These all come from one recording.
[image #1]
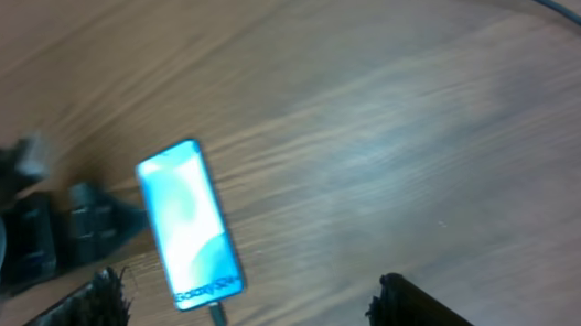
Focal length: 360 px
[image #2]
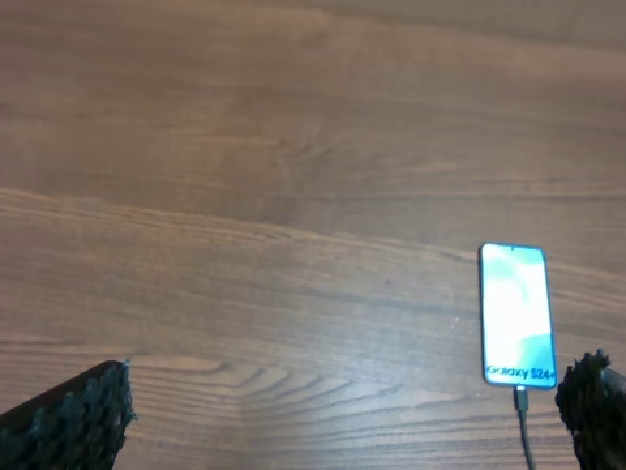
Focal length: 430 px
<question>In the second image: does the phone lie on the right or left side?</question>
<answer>Right</answer>
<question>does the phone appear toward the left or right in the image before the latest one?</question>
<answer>Left</answer>
